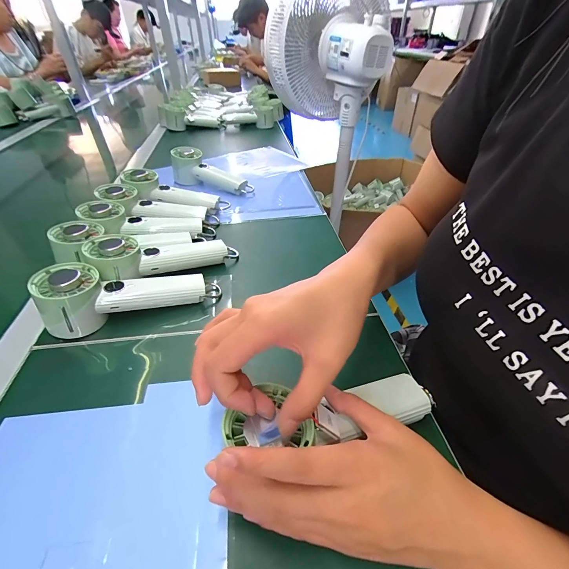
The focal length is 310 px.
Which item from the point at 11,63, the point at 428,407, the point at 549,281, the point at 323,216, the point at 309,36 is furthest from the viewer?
the point at 11,63

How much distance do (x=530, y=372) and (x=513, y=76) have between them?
7.22 inches

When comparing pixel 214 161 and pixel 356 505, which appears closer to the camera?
pixel 356 505

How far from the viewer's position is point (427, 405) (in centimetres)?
26.4

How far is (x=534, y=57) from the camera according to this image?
184 millimetres

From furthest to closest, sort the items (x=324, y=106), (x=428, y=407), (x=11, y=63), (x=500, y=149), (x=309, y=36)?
(x=11, y=63) > (x=324, y=106) > (x=309, y=36) > (x=428, y=407) > (x=500, y=149)

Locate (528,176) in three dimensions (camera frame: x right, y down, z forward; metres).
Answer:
(0.137, -0.061, 0.173)

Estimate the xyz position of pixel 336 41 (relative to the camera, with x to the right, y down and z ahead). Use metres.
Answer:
(0.118, -0.549, 0.696)

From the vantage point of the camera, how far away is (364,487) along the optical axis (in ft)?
0.585

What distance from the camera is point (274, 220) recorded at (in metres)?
0.564

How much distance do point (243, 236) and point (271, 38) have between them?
0.517 metres

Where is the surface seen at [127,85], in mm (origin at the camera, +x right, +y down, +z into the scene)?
(-1109, -1408, 2181)

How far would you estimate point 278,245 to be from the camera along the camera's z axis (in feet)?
1.772

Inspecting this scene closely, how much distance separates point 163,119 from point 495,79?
1036 mm

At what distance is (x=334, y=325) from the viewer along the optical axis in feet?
0.657

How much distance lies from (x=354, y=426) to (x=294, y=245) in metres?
0.356

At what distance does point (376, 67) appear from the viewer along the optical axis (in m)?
0.693

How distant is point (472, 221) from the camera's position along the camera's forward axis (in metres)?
0.208

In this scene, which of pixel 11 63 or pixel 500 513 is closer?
pixel 500 513

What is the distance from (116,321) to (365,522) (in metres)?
0.316

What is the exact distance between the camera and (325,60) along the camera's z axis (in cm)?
74.6

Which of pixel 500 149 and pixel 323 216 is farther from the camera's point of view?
pixel 323 216

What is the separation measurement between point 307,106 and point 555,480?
0.896 meters
